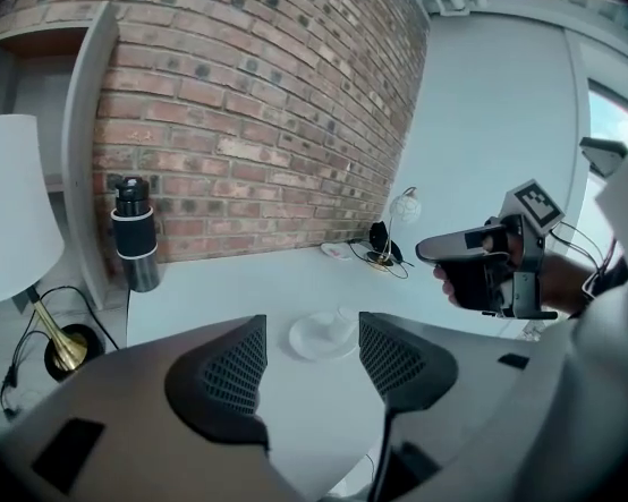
Which lies at the greater depth: the cup at (345, 317) or the spot at pixel (200, 247)? the spot at pixel (200, 247)
the dish at (316, 340) further than 300 mm from cam yes
Please report the distance between the lens and the spot at pixel (234, 294). Answer in mm. about 416 mm
